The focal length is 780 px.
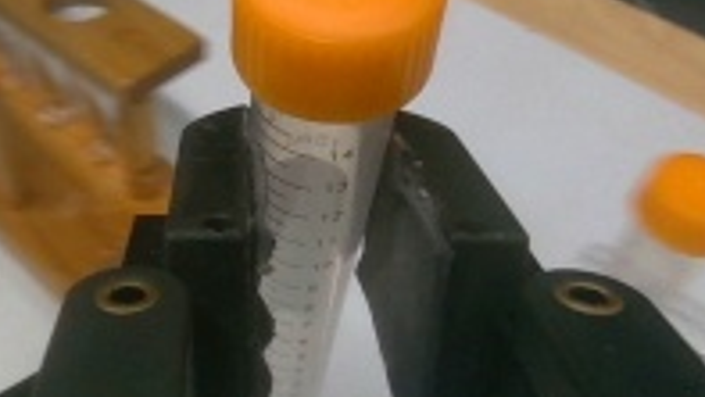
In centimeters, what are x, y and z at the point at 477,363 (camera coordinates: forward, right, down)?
(8.2, 1.2, 1.6)

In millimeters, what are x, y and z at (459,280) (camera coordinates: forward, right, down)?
(77, 10, 8)

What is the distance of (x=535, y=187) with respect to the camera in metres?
0.339

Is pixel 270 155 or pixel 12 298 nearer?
pixel 270 155

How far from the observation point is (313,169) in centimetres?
7.8

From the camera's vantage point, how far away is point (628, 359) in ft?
0.220

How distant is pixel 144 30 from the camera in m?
0.242

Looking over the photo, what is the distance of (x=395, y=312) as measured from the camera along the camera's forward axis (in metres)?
0.091

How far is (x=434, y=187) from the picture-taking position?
8.3 centimetres

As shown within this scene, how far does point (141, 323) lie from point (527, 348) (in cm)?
3.4

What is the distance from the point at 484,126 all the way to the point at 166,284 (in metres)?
0.302

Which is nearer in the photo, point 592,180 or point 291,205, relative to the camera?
point 291,205

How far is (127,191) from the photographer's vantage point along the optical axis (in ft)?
0.935

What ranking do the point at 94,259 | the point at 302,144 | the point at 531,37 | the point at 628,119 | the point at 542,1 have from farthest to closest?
the point at 542,1
the point at 531,37
the point at 628,119
the point at 94,259
the point at 302,144

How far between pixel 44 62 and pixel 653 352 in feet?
0.970

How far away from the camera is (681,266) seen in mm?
180

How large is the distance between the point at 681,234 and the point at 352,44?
0.432 ft

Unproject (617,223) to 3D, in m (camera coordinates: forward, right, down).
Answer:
(0.332, 0.104, 0.009)

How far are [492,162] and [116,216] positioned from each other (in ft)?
0.530

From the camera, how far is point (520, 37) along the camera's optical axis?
411 millimetres

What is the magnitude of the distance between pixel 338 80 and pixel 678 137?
343 mm

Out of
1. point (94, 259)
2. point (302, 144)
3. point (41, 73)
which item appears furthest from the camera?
point (41, 73)
